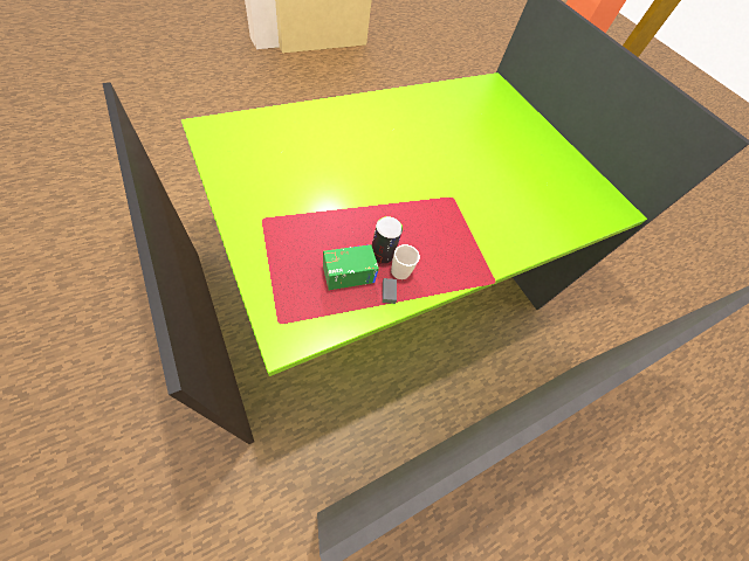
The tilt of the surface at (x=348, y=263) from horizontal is 0°.
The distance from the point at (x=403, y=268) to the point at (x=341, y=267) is 0.154 m.
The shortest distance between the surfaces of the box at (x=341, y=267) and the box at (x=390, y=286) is 0.020 m.
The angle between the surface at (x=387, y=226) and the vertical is 90°.
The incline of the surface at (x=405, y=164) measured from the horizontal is 0°.
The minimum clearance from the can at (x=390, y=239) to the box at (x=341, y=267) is 0.011 m.
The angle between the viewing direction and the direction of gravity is 31°.
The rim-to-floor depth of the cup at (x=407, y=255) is 0.073 m.
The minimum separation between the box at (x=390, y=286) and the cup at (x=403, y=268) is 0.013 m.
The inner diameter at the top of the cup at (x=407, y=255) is 0.059 m.
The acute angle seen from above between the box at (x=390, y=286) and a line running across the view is 88°.
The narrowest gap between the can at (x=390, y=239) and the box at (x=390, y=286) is 0.054 m.
